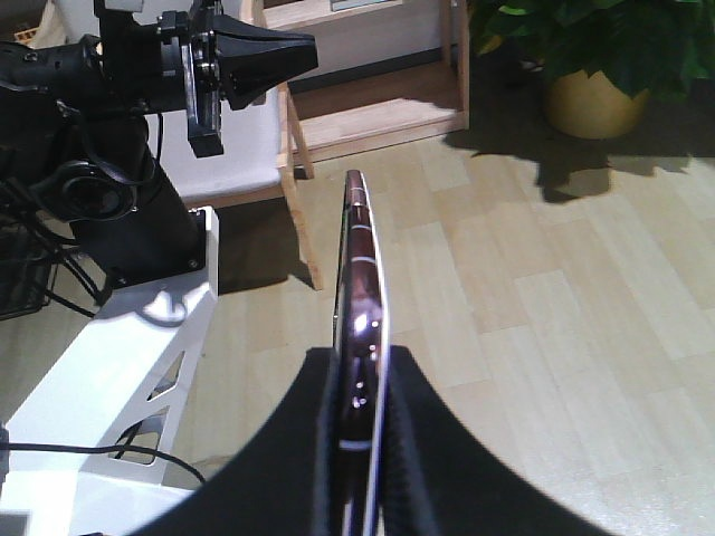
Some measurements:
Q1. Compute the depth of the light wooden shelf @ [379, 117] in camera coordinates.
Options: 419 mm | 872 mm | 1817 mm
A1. 1817 mm

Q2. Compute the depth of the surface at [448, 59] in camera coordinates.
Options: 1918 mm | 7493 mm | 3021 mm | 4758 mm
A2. 1918 mm

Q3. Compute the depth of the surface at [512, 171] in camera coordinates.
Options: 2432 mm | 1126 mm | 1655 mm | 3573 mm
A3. 1655 mm

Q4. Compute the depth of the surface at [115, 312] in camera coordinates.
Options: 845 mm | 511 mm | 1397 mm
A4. 511 mm

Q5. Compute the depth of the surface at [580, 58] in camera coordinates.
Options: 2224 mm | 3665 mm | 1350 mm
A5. 1350 mm

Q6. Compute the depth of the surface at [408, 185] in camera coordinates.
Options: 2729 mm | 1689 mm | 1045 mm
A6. 1689 mm

